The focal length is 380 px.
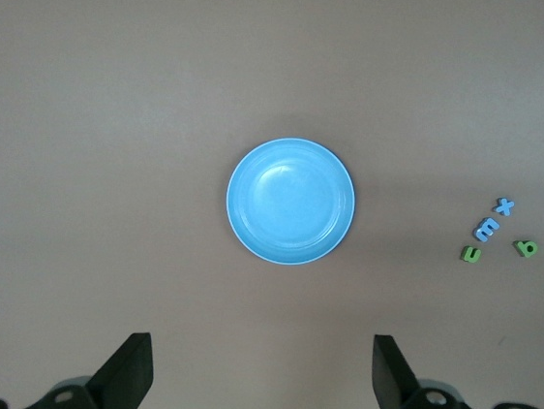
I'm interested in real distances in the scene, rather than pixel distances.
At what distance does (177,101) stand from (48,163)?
0.24 meters

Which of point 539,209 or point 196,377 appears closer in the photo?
point 539,209

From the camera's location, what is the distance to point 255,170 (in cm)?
59.6

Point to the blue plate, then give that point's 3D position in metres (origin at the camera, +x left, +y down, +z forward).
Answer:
(291, 201), at (-0.032, -0.005, 0.605)

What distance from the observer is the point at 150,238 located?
63.2 cm

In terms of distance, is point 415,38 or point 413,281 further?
point 413,281

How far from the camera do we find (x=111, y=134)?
0.61 meters

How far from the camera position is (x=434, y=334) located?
2.071 feet

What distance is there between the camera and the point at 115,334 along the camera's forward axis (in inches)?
26.04

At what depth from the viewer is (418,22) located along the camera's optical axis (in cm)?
56.1

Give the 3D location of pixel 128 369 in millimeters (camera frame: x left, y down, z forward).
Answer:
(49, 57, 128)

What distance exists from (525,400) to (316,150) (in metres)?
0.58

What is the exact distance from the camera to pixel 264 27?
57.4 cm

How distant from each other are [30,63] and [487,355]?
894 mm

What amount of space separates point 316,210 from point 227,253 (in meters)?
0.16

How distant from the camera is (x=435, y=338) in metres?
0.63

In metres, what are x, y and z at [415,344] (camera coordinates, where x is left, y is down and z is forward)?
(-0.250, 0.244, 0.636)

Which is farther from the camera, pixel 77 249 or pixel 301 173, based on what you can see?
pixel 77 249
